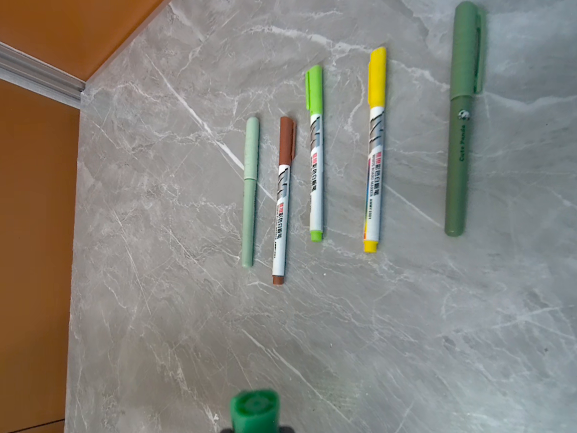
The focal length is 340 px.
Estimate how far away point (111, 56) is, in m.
0.596
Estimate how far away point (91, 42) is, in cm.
61.1
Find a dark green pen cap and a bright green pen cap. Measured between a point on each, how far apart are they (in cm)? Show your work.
Dark green pen cap: pixel (470, 16), depth ~ 21.2 cm
Bright green pen cap: pixel (314, 76), depth ~ 28.9 cm
Offset in the image plane ~ 8.6 cm
Depth offset = 28.9 - 21.2 = 7.7 cm
Distance = sqrt(offset in the image plane**2 + depth offset**2) = sqrt(8.6**2 + 7.7**2) = 11.5 cm
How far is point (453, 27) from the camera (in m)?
0.220
